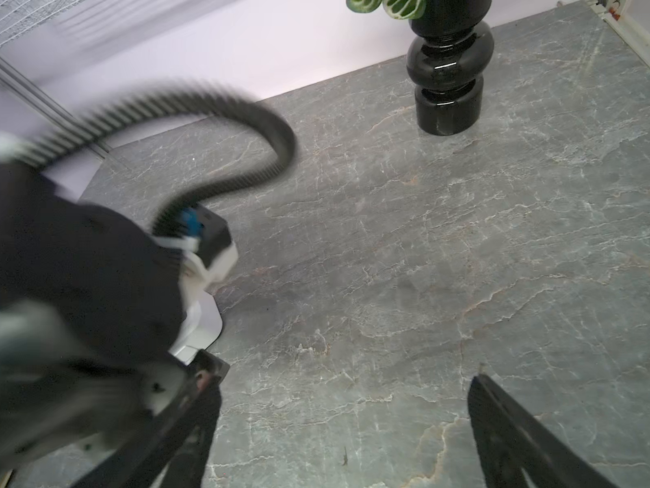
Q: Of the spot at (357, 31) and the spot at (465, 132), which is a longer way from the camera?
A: the spot at (357, 31)
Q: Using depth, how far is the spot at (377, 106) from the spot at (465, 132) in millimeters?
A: about 168 millimetres
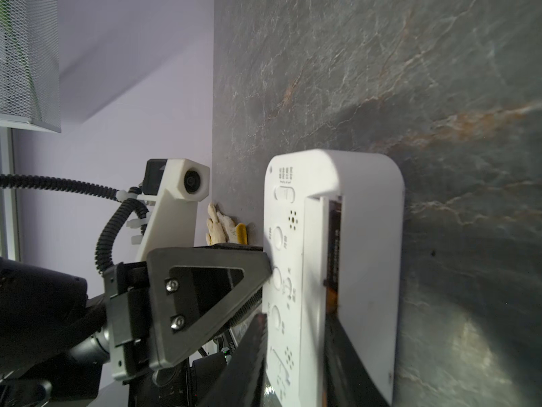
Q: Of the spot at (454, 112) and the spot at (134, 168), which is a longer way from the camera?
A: the spot at (134, 168)
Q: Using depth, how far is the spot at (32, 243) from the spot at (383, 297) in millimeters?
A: about 692 millimetres
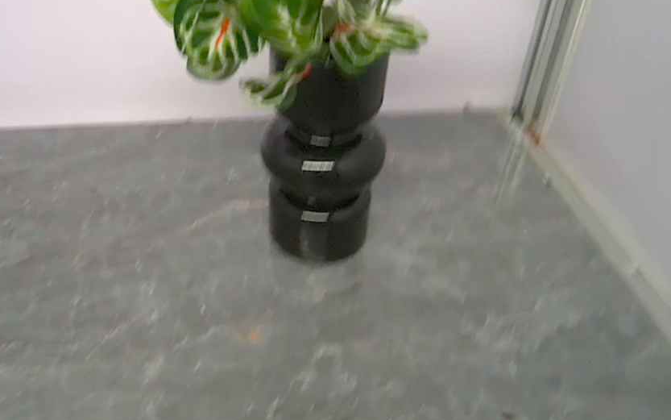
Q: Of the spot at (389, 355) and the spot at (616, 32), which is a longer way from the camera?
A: the spot at (616, 32)
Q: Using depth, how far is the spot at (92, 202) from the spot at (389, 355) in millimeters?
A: about 327 millimetres
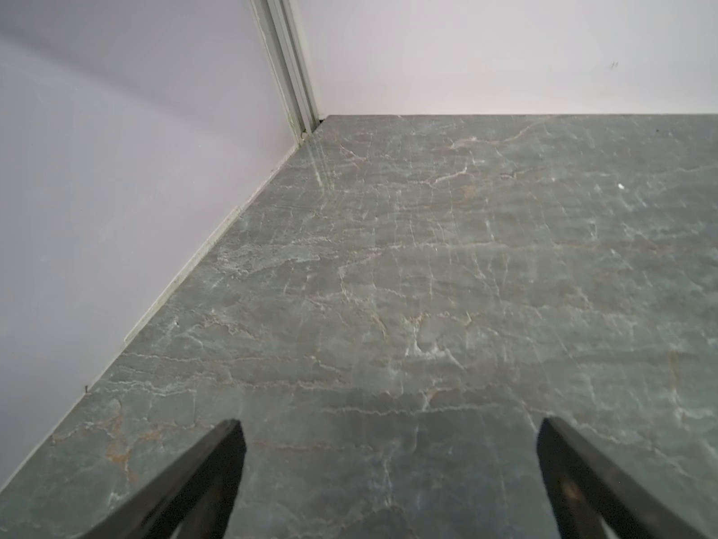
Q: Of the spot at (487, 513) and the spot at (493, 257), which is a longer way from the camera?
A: the spot at (493, 257)
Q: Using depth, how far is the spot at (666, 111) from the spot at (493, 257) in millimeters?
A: about 313 millimetres
